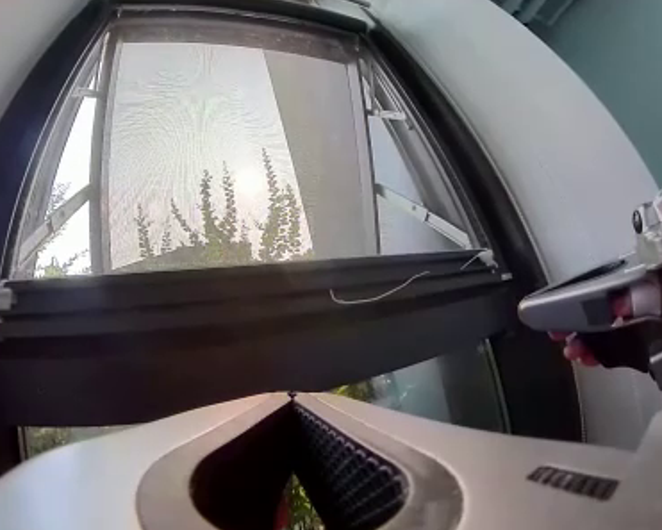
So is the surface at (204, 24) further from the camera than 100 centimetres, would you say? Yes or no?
no
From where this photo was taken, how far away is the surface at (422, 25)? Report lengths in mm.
Maybe 543 millimetres.
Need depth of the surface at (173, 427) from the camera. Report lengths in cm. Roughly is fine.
Looks like 7 centimetres.
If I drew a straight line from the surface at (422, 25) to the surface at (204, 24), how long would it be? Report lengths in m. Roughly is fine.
Just about 0.55 metres.
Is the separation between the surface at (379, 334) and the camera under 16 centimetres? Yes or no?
no
